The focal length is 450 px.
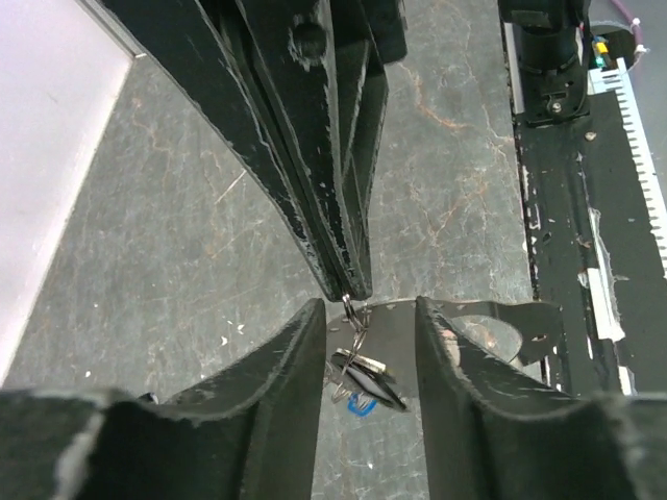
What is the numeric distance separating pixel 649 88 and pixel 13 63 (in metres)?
0.912

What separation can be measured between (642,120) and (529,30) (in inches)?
6.21

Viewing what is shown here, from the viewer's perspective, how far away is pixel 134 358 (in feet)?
1.926

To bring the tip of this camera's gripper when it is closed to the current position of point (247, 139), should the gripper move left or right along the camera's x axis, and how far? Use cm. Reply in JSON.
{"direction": "left", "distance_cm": 3.3}

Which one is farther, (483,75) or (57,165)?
(57,165)

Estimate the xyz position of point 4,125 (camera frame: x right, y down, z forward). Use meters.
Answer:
(-0.502, -0.191, 0.736)

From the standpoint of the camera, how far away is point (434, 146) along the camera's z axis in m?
0.553

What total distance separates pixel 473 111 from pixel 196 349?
0.448m

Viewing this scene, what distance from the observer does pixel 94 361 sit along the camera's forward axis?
2.008 ft

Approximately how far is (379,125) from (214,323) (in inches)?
18.02

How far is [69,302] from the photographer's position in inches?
26.88

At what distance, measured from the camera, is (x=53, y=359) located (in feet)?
2.107

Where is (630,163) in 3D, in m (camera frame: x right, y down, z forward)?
(0.309, -0.091, 0.440)

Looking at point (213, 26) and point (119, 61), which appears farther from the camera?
point (119, 61)

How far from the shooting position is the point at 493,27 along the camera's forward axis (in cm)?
60.4

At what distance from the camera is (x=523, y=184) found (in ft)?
1.578

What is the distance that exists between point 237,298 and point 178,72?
1.570ft

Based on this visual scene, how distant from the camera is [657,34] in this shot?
1.629ft

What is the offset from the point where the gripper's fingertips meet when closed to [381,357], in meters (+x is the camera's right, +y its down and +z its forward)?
(0.006, 0.020, 0.014)

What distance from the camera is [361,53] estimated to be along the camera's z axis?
0.443 ft

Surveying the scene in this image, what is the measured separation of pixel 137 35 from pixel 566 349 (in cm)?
41.1

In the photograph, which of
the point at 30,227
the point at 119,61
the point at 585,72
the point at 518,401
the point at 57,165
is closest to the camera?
the point at 518,401

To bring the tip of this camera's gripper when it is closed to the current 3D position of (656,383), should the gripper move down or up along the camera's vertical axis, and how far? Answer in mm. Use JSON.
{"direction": "down", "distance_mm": 93}

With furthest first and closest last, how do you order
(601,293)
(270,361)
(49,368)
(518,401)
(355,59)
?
(49,368), (601,293), (355,59), (270,361), (518,401)

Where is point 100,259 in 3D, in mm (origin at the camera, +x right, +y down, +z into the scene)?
(-343, 15, 698)

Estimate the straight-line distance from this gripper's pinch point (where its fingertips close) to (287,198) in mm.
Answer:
48
